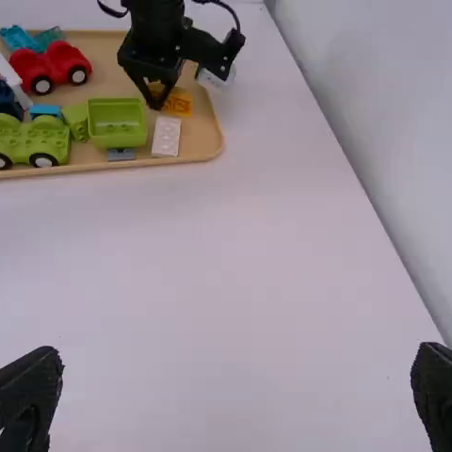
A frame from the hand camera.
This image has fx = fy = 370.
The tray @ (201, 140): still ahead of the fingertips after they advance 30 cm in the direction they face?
Yes.

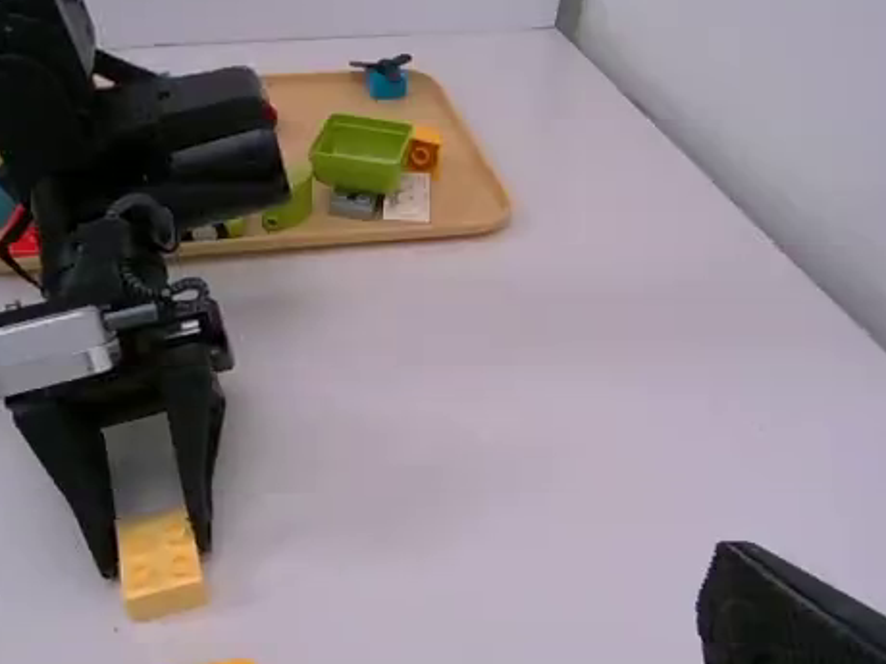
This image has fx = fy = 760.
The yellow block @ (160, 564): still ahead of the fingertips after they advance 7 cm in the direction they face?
Yes.

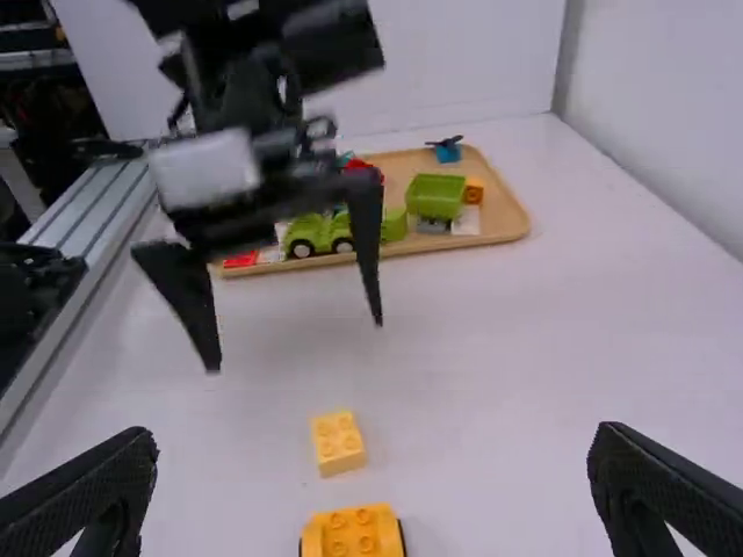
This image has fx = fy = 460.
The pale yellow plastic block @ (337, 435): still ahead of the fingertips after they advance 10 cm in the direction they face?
Yes.

